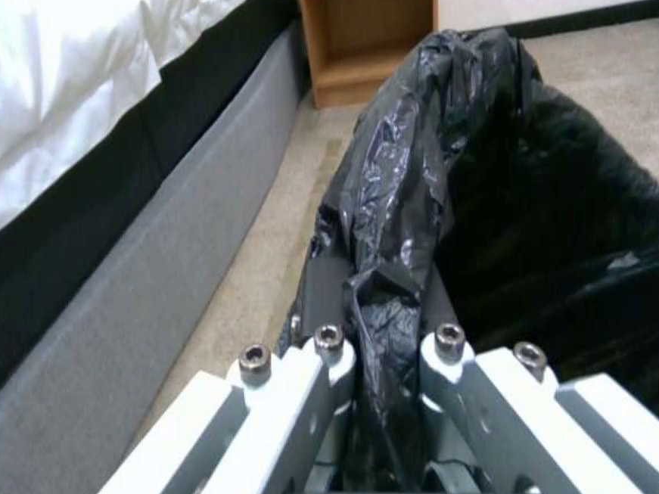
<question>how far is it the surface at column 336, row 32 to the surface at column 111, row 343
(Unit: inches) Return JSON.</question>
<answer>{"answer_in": 47.9}</answer>
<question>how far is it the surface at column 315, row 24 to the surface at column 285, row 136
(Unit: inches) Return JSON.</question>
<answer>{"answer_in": 13.4}</answer>
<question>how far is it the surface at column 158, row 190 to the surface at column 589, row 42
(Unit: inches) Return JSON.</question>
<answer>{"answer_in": 53.3}</answer>
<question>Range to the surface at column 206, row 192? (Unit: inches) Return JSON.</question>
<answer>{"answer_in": 27.1}</answer>
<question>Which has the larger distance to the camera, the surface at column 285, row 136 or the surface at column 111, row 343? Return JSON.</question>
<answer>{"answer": "surface at column 285, row 136"}</answer>
